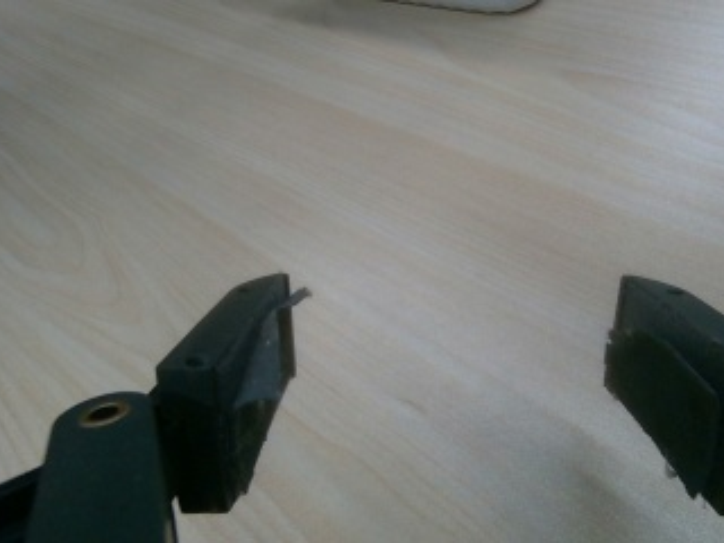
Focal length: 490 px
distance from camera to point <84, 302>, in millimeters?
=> roughly 200 mm
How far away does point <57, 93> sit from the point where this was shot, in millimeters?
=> roughly 309 mm
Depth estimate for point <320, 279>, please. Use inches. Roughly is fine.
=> roughly 7 in
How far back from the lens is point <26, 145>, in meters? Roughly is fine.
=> roughly 0.28 m
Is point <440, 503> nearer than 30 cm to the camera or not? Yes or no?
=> yes
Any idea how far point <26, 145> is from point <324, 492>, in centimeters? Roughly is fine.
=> roughly 26 cm
